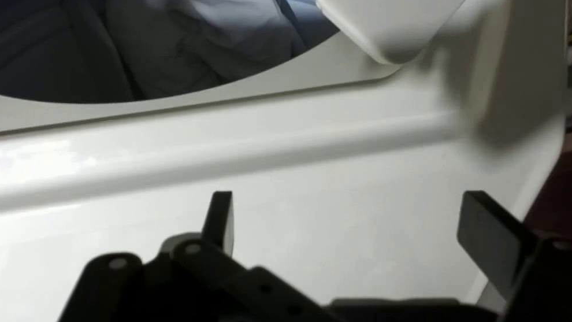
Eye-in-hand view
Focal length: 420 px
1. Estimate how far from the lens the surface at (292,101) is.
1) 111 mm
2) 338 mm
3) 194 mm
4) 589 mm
2) 338 mm
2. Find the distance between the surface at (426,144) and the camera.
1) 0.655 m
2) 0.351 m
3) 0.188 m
2) 0.351 m
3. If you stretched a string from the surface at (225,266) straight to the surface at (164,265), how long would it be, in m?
0.019 m
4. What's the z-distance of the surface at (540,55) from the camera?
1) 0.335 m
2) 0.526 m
1) 0.335 m
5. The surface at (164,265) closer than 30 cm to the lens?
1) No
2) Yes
2) Yes
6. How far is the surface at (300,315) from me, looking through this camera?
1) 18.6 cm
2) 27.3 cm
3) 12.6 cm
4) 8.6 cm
4) 8.6 cm
